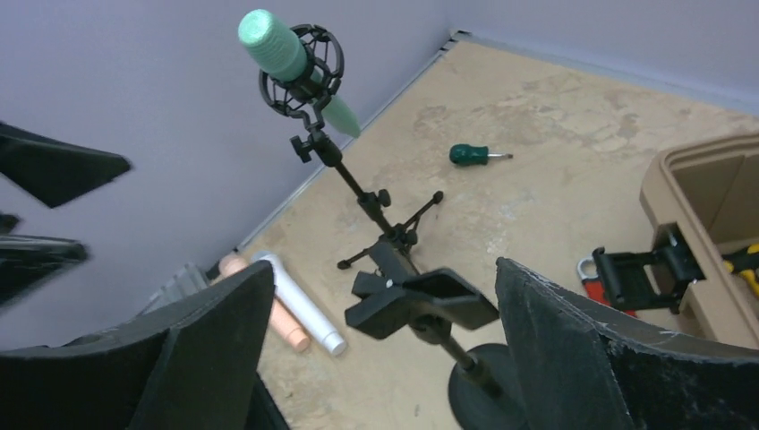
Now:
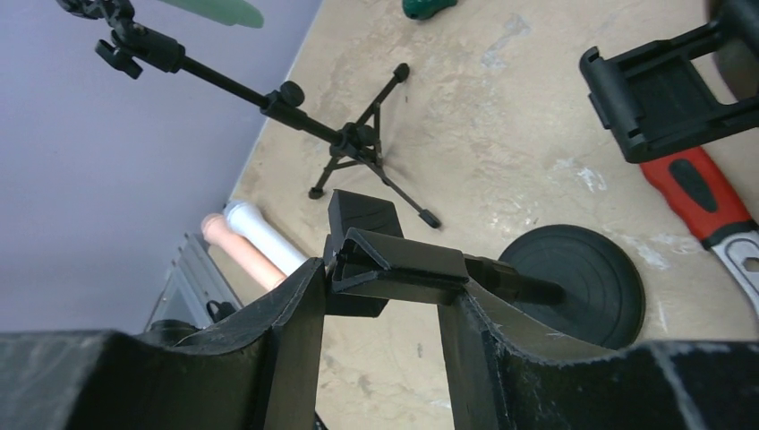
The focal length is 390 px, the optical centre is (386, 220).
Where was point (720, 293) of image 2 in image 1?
hidden
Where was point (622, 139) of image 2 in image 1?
[611, 297]
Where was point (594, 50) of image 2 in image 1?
[602, 248]
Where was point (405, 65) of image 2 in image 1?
[441, 193]
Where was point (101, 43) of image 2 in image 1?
[297, 137]
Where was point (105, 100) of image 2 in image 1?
[185, 137]
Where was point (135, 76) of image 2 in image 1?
[305, 161]
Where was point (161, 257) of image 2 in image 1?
[158, 278]
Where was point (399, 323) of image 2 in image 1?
[401, 386]
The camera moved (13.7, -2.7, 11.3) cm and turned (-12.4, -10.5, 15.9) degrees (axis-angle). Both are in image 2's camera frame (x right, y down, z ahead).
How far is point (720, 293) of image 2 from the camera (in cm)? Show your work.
In image 1: hidden, so can't triangulate
Estimated depth ≈ 24.0 cm
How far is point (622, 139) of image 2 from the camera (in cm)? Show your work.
In image 1: (611, 297)
Lens distortion: small
With the camera's turn undone = (611, 297) rotated by (12.4, 10.5, -15.9) degrees = (720, 133)
Disparity in x = 720 - 622 = 98 px
Pixels from centre = 720 - 386 = 334 px
Depth = (focal length × move right - pixels from centre × move ahead) / disparity = (390 × 13.7 - 334 × 11.3) / 98 = (5343 - 3774.2) / 98 = 1568.8 / 98 = 16.0 cm
